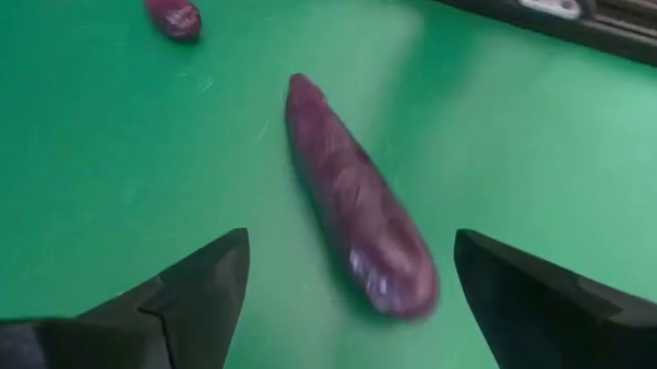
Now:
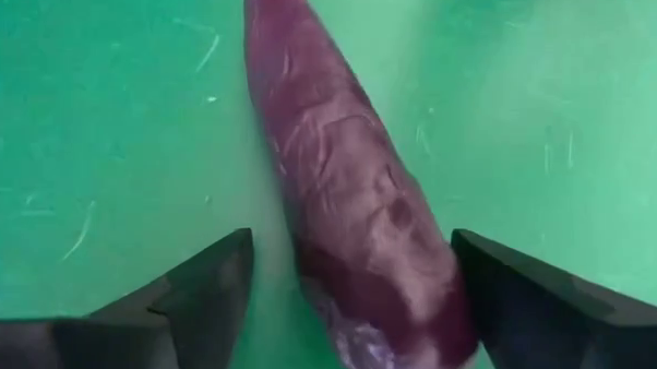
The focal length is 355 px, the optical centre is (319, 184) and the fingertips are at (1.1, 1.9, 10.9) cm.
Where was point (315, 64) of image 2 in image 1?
[342, 143]
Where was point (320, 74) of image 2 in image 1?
[346, 149]
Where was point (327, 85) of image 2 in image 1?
[351, 155]
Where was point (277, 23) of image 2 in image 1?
[316, 119]
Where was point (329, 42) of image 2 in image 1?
[345, 129]
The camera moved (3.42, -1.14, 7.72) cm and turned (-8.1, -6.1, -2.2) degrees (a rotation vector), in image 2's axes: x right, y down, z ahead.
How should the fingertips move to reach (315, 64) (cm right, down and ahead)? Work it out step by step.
In image 1: (342, 143)
Lens distortion: small
Corrected for the turn = (342, 143) rotated by (8.1, 6.1, 2.2) degrees = (384, 92)
Shift in x = 384 − 315 = 69 px
Pixels from centre = 384 − 319 = 65 px
Depth = (focal length × move right − pixels from centre × move ahead) ÷ shift = (355 × 3.42 − 65 × 7.72) ÷ 69 = (1214.1 − 501.8) ÷ 69 = 712.3 ÷ 69 = 10.3 cm
Right of the camera = (x − centre x) × depth ÷ focal length = (315 − 319) × 10.3 ÷ 355 = -0.1 cm
Down from the camera = (y − centre y) × depth ÷ focal length = (64 − 184) × 10.3 ÷ 355 = -3.5 cm
Offset = (right, down, depth) − fingertips = (-0.1, -3.5, 10.3) − (1.1, 1.9, 10.9) = (-1.2, -5.4, -0.6) cm
If I closed now, would that point be between the fingertips? no
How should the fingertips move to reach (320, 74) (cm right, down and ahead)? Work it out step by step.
In image 1: (346, 149)
Lens distortion: small
Corrected for the turn = (346, 149) rotated by (8.1, 6.1, 2.2) degrees = (388, 98)
Shift in x = 388 − 320 = 68 px
Pixels from centre = 388 − 319 = 69 px
Depth = (focal length × move right − pixels from centre × move ahead) ÷ shift = (355 × 3.42 − 69 × 7.72) ÷ 68 = (1214.1 − 532.68) ÷ 68 = 681.42 ÷ 68 = 10.0 cm
Right of the camera = (x − centre x) × depth ÷ focal length = (320 − 319) × 10.0 ÷ 355 = 0.0 cm
Down from the camera = (y − centre y) × depth ÷ focal length = (74 − 184) × 10.0 ÷ 355 = -3.1 cm
Offset = (right, down, depth) − fingertips = (0.0, -3.1, 10.0) − (1.1, 1.9, 10.9) = (-1.1, -5.0, -0.9) cm
If I closed now, would that point be between the fingertips? no
